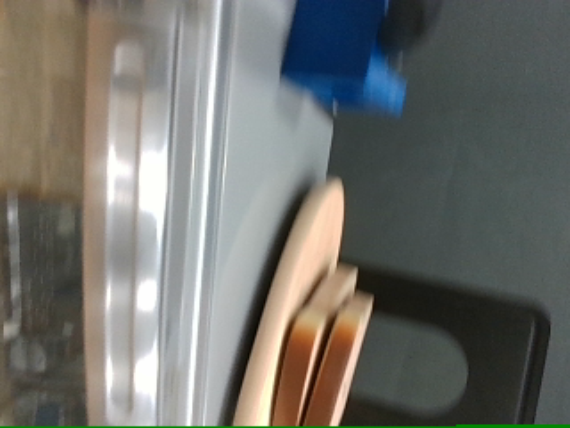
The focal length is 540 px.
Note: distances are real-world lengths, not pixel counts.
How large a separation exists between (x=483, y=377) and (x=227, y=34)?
0.881ft

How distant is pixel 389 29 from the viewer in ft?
0.62

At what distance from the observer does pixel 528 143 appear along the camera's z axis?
0.46 m

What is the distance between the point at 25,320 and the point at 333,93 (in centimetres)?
24.9

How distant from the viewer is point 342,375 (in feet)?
0.83

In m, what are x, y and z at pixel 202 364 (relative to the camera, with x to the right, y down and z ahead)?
(-0.036, 0.061, 0.218)

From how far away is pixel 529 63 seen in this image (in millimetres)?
447

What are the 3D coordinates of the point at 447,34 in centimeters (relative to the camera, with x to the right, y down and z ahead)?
(13.0, -14.8, 46.1)

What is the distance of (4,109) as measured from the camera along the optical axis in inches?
8.72

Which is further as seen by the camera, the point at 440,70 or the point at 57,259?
the point at 440,70

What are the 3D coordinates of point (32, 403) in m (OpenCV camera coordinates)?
(-0.134, 0.099, 0.282)

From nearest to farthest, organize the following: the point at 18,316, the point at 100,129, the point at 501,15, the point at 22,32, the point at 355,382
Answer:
the point at 100,129 < the point at 22,32 < the point at 18,316 < the point at 501,15 < the point at 355,382

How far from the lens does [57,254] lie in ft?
1.24

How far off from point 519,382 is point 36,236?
0.32 meters

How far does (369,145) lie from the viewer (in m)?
0.50

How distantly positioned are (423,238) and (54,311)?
0.32 meters

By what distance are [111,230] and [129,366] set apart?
4.0 centimetres

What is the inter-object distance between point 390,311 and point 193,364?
18.1 centimetres

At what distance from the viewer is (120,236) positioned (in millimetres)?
140

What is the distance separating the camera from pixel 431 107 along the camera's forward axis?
1.562ft

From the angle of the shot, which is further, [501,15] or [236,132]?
[501,15]

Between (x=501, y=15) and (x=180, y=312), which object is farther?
(x=501, y=15)

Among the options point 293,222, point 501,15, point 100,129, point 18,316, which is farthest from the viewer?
point 501,15
